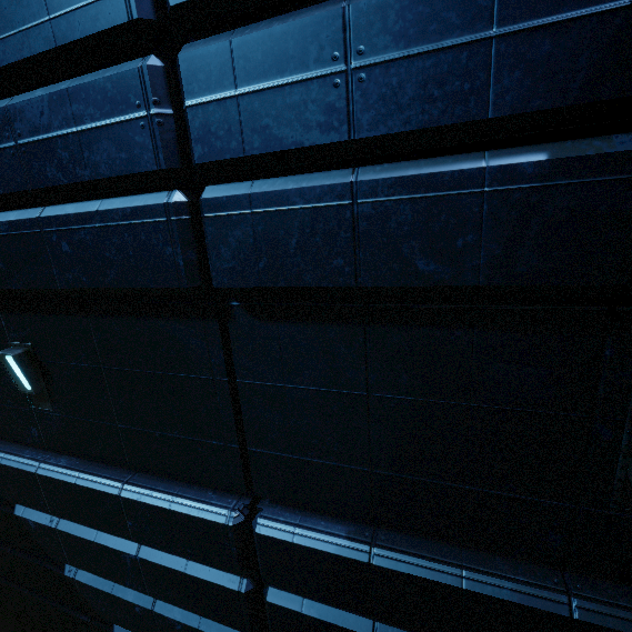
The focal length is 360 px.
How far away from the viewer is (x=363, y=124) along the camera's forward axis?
214 cm

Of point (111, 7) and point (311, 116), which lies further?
point (111, 7)

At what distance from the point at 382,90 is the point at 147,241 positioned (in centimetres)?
210

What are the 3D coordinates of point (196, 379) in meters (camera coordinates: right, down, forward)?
(-1.19, 0.63, 3.49)

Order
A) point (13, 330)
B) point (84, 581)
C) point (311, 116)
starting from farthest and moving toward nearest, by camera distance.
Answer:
point (84, 581) → point (13, 330) → point (311, 116)

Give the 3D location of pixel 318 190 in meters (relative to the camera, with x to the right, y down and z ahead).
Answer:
(0.01, -0.83, 2.34)

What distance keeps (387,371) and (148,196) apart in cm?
239

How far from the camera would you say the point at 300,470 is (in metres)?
3.39

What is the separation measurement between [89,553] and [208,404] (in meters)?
3.39

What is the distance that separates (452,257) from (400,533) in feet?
8.67

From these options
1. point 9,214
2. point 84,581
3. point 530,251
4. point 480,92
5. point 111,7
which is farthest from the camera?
point 84,581

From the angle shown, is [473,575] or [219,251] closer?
[219,251]

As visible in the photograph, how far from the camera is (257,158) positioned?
95.8 inches

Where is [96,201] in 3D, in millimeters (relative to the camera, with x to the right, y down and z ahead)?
(-1924, -1002, 3072)

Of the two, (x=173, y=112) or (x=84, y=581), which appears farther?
(x=84, y=581)

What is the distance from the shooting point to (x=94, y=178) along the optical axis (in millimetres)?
2908

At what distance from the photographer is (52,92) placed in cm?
280

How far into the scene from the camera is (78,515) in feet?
15.2

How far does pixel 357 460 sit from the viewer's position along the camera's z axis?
10.3 feet

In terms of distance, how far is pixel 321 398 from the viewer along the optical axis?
3.07m

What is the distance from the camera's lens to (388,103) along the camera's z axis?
2063mm

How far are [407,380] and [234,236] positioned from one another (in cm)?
171

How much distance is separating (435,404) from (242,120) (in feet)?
8.09
